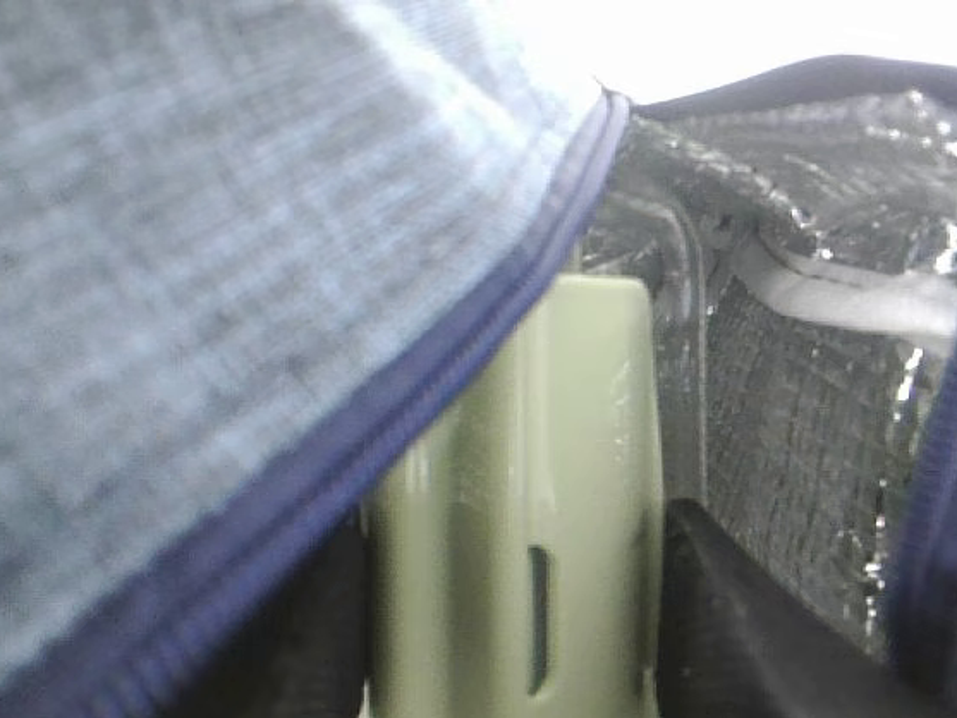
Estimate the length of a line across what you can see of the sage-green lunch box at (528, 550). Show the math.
Actual size: about 3.5 cm
Opposite edges: (375, 546), (660, 554)
Apparent size = sqrt((660 - 375)^2 + (554 - 546)^2) = 285 px
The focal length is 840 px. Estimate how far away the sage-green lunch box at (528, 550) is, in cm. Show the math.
Distance from the camera = focal length * actual size / apparent size = 840 * 3.5 / 285 = 10.3 cm
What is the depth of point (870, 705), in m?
0.071
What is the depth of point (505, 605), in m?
0.094
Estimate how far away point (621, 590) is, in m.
0.101
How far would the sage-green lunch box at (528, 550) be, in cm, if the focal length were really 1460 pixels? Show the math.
Distance from the camera = focal length * actual size / apparent size = 1460 * 3.5 / 285 = 17.9 cm
